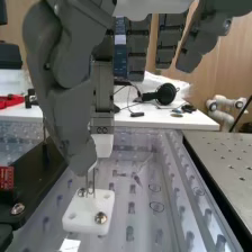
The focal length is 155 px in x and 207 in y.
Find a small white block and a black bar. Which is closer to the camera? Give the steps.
Small white block: pixel (90, 208), depth ≈ 13.9 cm
Black bar: pixel (36, 175), depth ≈ 18.0 cm
Depths: 13.9 < 18.0
Closer: small white block
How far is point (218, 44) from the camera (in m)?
2.338
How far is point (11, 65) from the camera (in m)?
1.167
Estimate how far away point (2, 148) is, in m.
0.261
